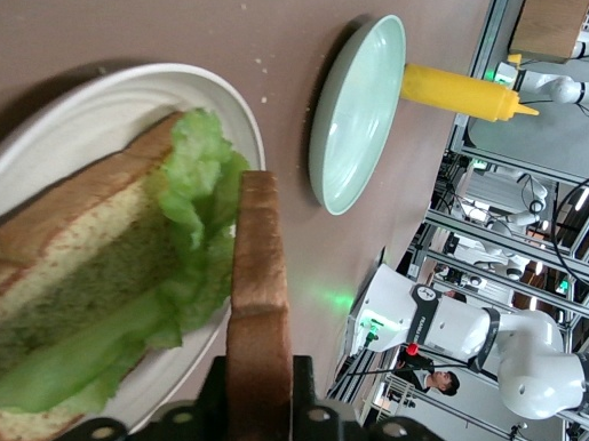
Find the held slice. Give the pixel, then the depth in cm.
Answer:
[261, 277], 14.8 cm

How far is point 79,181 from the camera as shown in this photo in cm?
17.8

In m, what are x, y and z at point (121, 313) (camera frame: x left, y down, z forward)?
(0.076, 0.041, 0.194)

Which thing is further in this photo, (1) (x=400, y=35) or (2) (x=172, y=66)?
(1) (x=400, y=35)

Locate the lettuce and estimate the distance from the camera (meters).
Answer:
(189, 231), 0.211 meters

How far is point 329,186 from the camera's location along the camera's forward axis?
1.531ft

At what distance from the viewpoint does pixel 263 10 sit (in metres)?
0.269

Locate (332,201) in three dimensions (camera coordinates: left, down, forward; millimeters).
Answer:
(-40, -20, 473)

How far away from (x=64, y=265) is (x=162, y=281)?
0.187 feet

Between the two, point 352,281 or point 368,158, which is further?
point 352,281

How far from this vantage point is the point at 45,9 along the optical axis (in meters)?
0.152

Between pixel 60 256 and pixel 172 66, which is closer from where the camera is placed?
pixel 60 256

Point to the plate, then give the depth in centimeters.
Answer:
(94,83), 15.9 centimeters

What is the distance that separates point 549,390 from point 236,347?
2.752 feet

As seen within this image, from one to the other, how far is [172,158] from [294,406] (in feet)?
0.405

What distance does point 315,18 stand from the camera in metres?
0.331

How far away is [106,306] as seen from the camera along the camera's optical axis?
0.190 metres

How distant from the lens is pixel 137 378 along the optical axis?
0.865 ft

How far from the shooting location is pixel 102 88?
0.531 feet

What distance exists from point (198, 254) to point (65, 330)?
66 millimetres
